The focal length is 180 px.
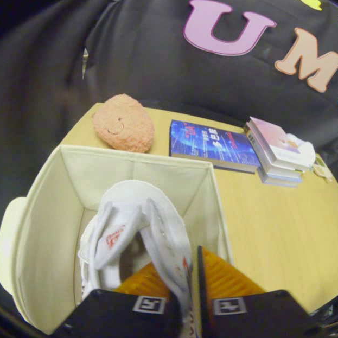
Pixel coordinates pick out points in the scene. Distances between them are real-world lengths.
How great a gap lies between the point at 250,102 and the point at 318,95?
369 millimetres

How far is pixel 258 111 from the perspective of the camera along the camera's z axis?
0.687 metres

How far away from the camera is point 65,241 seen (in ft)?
0.687

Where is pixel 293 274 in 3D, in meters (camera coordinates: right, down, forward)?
(0.268, 0.270, 0.253)

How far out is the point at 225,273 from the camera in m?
0.093

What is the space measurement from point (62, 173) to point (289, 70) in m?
0.840

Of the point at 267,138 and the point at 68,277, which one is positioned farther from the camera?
the point at 267,138

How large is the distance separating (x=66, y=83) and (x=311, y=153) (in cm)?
94.3

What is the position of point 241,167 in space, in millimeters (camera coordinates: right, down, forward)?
(199, -7, 462)

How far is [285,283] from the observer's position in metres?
0.239

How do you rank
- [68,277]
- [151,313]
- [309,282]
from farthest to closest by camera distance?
1. [309,282]
2. [68,277]
3. [151,313]

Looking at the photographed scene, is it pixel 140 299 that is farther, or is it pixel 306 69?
pixel 306 69

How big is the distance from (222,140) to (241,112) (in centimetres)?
31.9

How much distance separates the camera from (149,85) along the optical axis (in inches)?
25.11

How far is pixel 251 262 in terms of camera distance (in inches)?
11.02

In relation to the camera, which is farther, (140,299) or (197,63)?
(197,63)

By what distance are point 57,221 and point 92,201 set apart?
0.092m

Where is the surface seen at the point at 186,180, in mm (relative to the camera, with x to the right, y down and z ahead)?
(22, 18, 231)

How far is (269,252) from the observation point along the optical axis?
0.980ft

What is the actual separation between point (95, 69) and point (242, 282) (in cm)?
79.5

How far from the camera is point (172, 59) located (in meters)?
0.549

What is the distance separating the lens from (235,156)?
465 millimetres

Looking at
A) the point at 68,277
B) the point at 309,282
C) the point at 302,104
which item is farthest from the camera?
the point at 302,104
